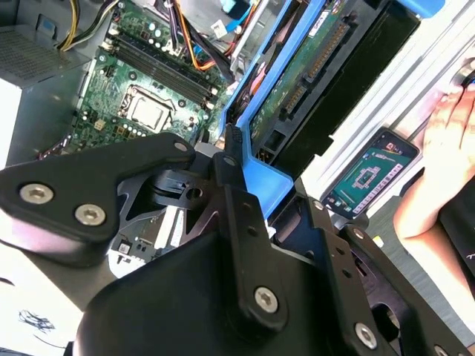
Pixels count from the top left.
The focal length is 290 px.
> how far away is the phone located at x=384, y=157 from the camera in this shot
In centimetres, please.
46.8
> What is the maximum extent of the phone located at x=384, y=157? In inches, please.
6.3
